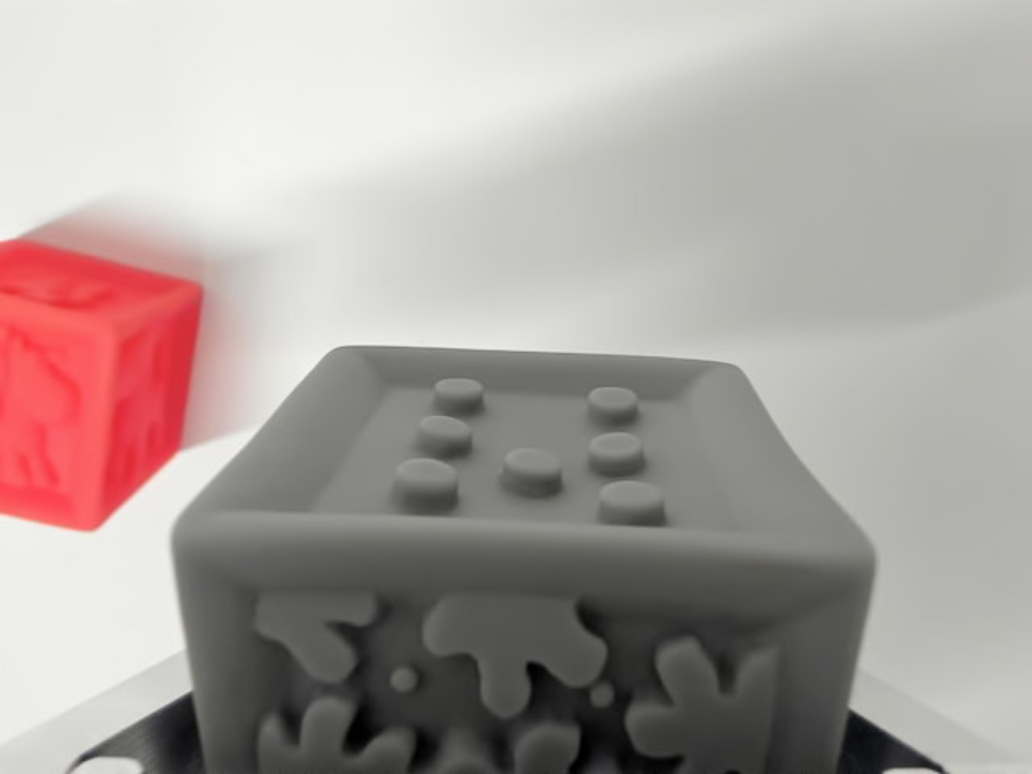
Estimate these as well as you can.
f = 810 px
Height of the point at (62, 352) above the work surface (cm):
5.1
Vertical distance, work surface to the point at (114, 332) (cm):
5.0
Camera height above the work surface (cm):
23.5
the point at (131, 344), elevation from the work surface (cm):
4.3
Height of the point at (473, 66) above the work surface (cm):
0.0
